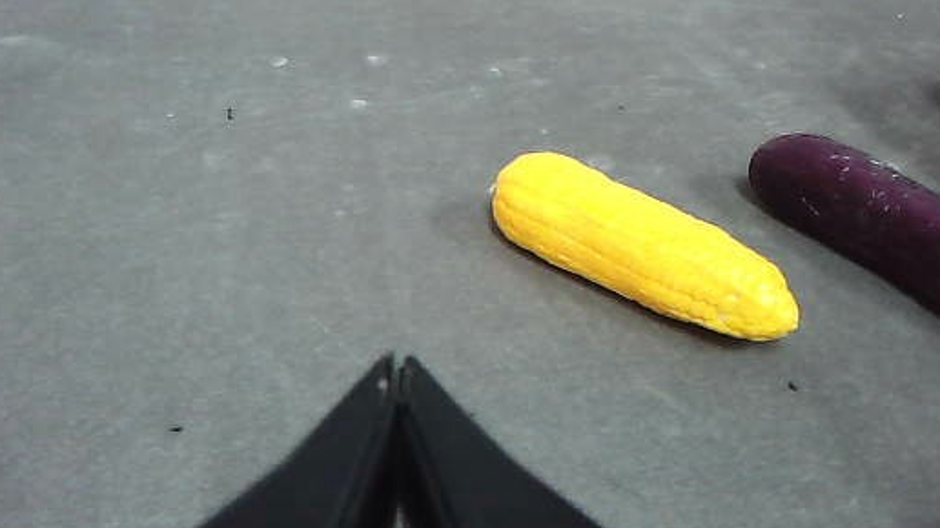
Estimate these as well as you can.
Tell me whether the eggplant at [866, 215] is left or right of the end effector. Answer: right
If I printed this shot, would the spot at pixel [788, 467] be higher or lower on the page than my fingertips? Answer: lower
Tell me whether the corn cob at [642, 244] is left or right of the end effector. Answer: right
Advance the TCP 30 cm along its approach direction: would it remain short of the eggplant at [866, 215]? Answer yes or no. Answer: no
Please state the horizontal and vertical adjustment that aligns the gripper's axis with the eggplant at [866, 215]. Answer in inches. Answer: 8.0 in right, 2.1 in down
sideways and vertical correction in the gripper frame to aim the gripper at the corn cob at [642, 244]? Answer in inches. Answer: 3.8 in right, 2.0 in down
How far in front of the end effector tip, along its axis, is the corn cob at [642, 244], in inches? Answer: approximately 7.3 in
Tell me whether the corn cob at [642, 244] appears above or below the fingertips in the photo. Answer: above
